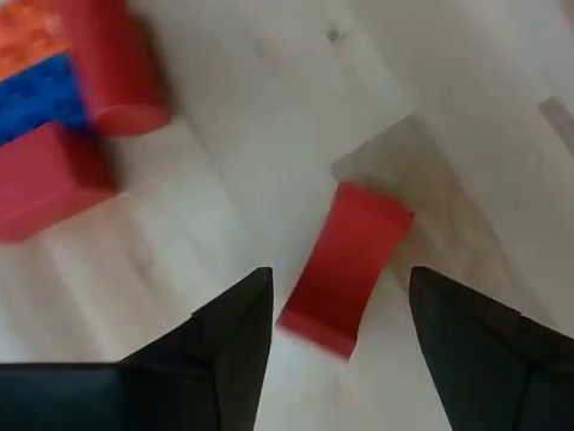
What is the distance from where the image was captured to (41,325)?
0.614 ft

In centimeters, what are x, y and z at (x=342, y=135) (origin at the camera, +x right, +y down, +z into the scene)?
(2.5, -3.5, 17.2)

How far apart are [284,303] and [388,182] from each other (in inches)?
2.77

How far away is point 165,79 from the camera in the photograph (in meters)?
0.184

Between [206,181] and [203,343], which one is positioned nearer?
[203,343]

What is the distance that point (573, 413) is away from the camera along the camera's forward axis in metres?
0.048

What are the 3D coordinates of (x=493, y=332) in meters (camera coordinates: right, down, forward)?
(0.036, 0.020, 0.066)

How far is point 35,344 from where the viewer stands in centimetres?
18.7

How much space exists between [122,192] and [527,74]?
0.621 ft

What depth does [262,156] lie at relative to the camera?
17.6cm

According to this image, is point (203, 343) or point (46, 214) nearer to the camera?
point (203, 343)

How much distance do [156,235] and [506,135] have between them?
0.162 m

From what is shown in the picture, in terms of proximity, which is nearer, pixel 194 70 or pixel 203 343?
pixel 203 343

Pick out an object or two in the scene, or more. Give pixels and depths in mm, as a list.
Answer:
- lone red block (346, 269): 146 mm

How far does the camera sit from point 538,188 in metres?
0.160

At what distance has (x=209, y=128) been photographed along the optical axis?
18.0 cm

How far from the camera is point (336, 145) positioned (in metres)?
0.172

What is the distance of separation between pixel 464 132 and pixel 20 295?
0.219 metres
